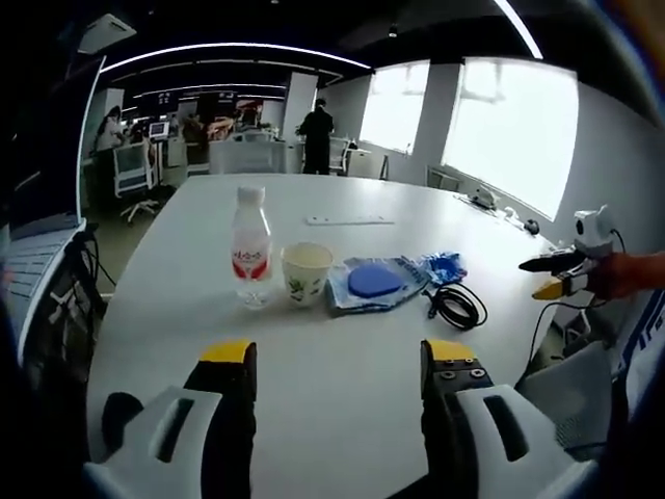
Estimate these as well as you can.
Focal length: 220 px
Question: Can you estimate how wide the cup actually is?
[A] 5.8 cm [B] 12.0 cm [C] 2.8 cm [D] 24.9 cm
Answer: [A]

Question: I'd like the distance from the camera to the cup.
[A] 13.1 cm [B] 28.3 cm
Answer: [B]

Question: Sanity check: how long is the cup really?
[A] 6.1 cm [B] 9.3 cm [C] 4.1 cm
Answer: [B]

